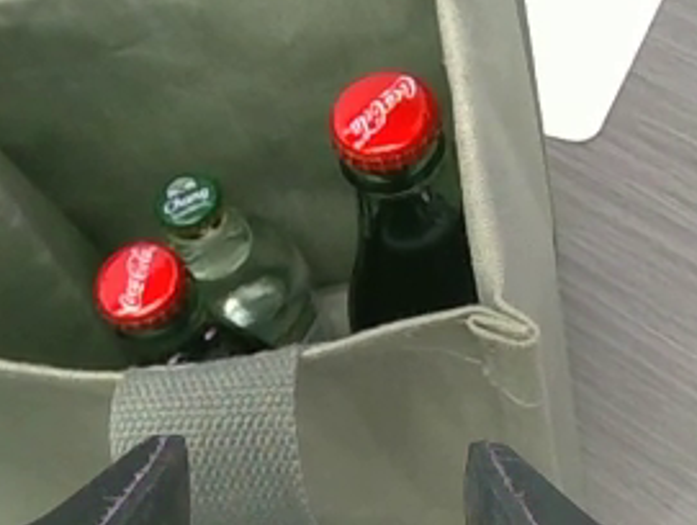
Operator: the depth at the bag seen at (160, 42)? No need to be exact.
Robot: About 38 centimeters.
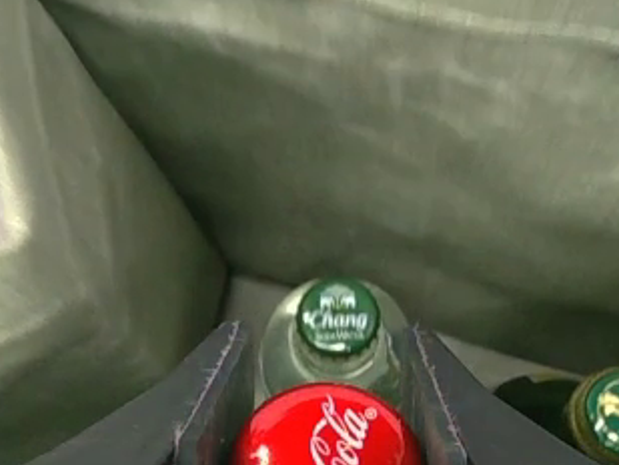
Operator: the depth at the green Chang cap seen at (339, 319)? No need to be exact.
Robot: About 25 centimeters.
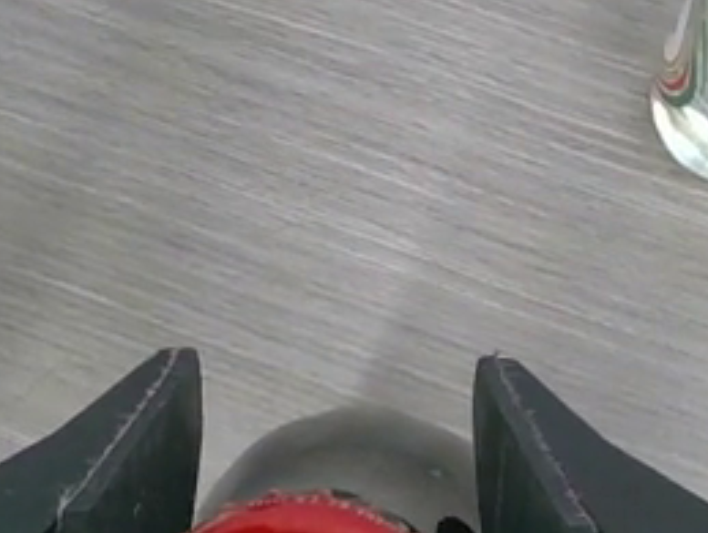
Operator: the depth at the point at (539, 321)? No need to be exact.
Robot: About 36 centimeters.
